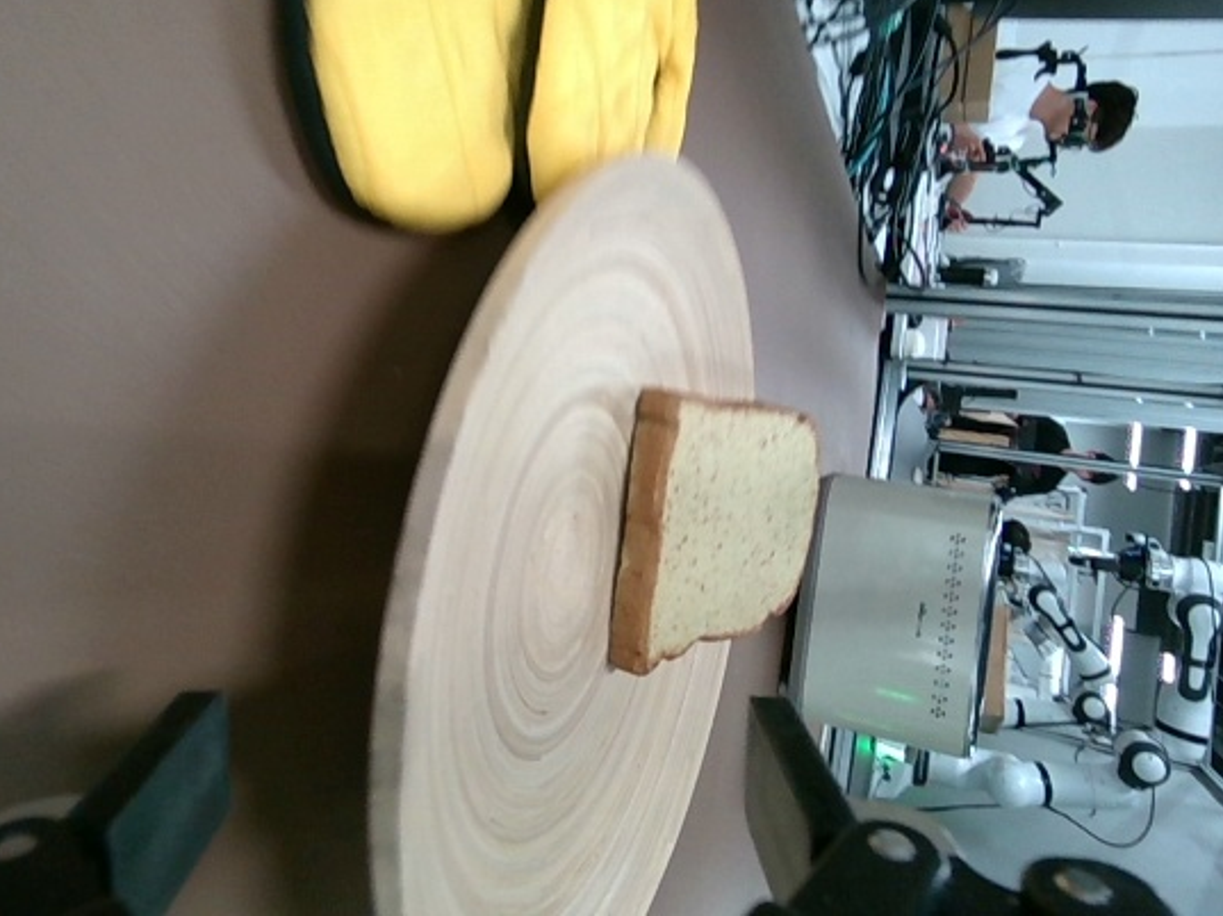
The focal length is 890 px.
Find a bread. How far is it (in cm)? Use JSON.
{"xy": [711, 532], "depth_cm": 35.0}
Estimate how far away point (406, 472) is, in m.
0.237
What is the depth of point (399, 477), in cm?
23.5
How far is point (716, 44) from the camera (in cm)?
46.2
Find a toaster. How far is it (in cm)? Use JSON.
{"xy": [905, 609], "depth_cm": 79.1}
